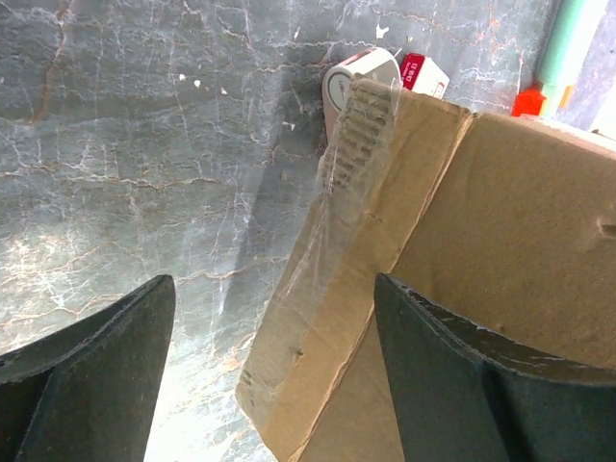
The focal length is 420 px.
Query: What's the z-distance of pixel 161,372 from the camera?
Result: It's about 12.7 cm away.
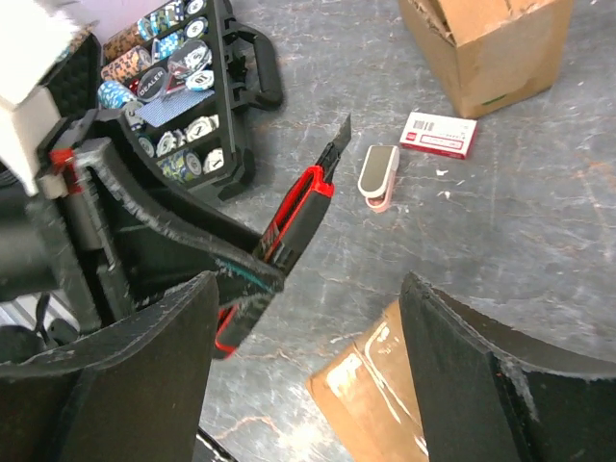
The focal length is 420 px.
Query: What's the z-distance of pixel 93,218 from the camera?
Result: It's about 18.0 cm away.
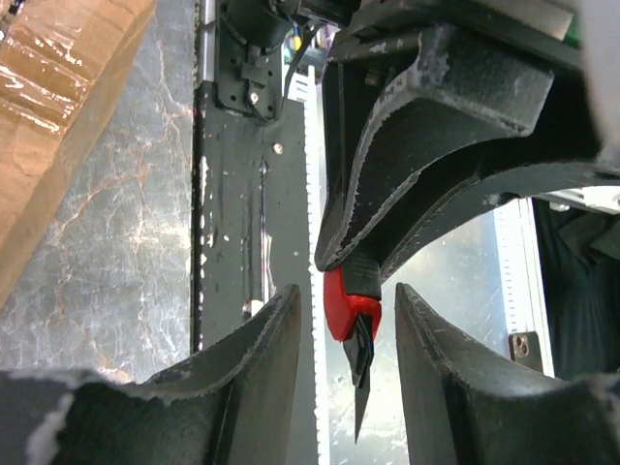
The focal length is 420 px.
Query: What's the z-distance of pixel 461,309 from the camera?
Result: It's about 55.7 cm away.
